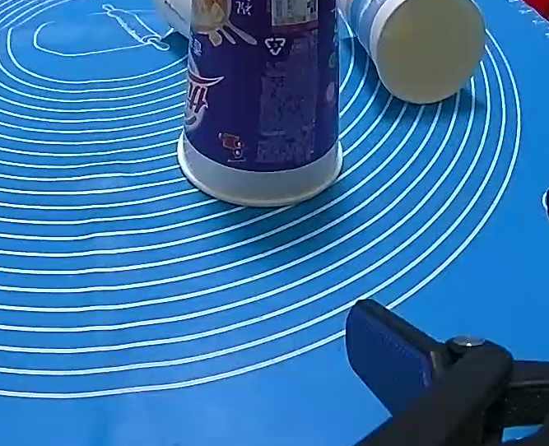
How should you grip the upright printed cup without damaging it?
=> Close your fingers gently around its sides, since squeezing too hard could crush it.
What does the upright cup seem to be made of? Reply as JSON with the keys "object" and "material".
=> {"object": "upright cup", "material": "paper or plastic"}
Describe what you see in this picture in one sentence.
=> An upright purple printed cup with a white rim at its base stands on a blue mat marked with white curved lines, with another cup lying on its side behind it and part of a black gripper in the lower right.
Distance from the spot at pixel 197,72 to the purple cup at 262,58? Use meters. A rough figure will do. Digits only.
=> 0.03
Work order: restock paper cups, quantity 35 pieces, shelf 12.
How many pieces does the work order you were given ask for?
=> The work order asks for 35 pieces.
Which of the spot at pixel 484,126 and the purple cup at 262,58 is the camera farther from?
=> spot at pixel 484,126
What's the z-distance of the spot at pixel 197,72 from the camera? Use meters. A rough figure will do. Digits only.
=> 0.25
